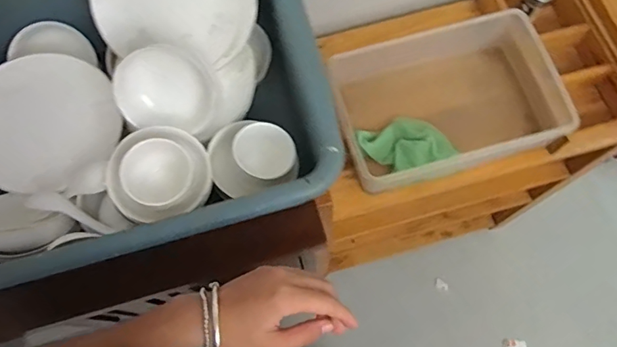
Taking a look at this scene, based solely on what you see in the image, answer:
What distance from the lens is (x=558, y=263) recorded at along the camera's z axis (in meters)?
1.477

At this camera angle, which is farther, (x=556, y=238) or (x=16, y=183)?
(x=556, y=238)

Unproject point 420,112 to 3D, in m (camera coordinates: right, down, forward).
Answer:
(0.212, -0.115, 0.919)

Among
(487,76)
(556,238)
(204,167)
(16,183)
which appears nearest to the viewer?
(204,167)

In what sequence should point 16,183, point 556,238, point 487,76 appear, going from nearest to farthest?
point 16,183, point 487,76, point 556,238

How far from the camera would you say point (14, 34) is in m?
0.629

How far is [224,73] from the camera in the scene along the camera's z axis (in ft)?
2.067

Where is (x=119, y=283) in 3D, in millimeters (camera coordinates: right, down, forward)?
(-253, 148, 643)

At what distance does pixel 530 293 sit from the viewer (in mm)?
1500

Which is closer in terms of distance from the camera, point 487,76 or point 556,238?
point 487,76

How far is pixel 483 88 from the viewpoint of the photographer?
884mm

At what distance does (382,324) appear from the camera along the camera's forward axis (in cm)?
149.7

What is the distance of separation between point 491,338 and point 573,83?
0.935 m

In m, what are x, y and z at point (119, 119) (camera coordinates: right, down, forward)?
(-0.252, -0.072, 0.641)

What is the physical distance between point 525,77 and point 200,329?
28.60 inches

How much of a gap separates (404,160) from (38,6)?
0.588 meters

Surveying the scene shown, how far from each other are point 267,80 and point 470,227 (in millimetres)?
1087

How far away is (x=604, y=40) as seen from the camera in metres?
0.863

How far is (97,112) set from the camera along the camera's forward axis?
2.140 feet

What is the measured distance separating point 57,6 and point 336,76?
1.474 ft

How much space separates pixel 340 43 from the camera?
0.943m

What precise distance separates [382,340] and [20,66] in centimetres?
124.0

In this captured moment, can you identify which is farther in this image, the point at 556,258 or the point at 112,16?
the point at 556,258
